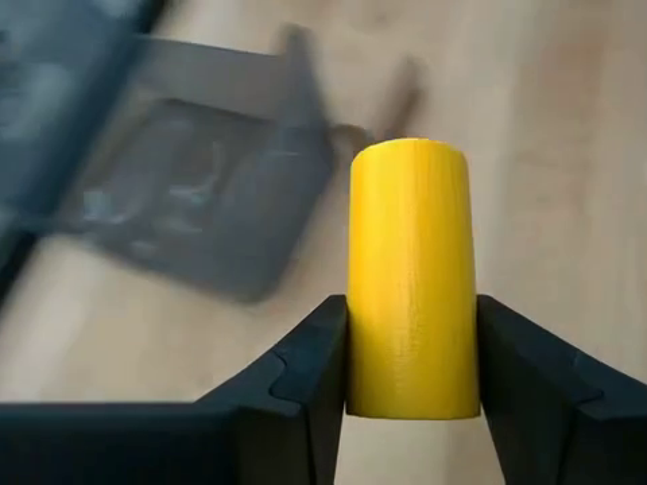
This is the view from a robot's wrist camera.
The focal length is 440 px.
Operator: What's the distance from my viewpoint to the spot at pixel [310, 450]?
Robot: 0.067 metres
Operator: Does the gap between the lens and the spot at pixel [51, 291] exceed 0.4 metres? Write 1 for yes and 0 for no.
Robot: 0
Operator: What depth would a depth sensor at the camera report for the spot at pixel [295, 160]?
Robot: 0.262 metres
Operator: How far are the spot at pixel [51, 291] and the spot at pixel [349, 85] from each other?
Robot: 0.244 metres
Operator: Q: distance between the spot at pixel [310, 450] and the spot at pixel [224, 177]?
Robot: 0.255 metres
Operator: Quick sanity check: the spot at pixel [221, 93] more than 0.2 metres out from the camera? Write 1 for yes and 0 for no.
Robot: 1
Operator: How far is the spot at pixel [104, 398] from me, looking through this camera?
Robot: 0.263 metres
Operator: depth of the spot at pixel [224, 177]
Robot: 0.301 metres
